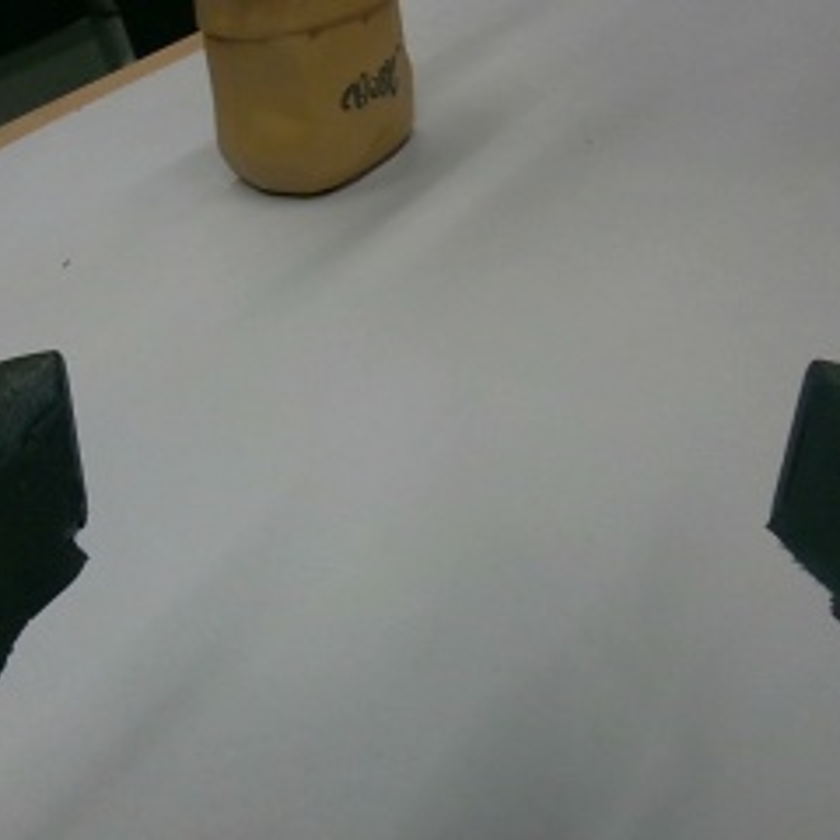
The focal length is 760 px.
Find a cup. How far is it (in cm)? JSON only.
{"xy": [309, 89], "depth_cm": 27.3}
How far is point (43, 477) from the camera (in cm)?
8.3
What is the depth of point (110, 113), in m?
0.415
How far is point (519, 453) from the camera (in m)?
0.187
